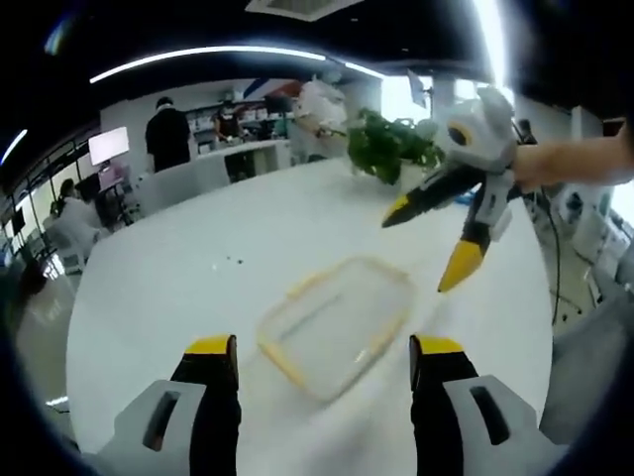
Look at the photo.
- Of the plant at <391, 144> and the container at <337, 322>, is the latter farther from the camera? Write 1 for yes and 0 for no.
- 0
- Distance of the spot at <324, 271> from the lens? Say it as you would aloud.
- Thirty-seven centimetres.
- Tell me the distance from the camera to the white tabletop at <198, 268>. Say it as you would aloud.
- Thirty-eight centimetres.
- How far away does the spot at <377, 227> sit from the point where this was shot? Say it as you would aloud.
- Fifty centimetres.
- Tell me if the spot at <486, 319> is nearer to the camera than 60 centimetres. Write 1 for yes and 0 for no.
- 1
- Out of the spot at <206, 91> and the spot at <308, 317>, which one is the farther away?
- The spot at <206, 91>.
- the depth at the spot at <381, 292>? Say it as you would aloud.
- Thirty-two centimetres.
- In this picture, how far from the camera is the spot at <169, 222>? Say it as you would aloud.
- Fifty-nine centimetres.
